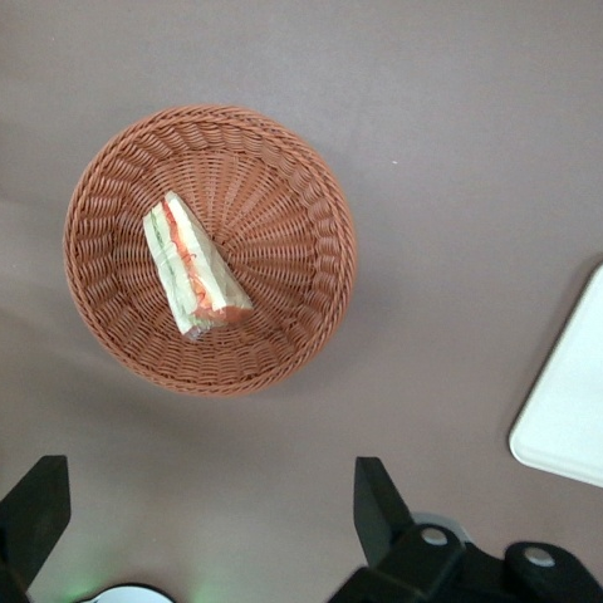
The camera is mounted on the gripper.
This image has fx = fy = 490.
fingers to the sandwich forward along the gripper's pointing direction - 29.1 centimeters
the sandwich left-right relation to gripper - left
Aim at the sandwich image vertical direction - up
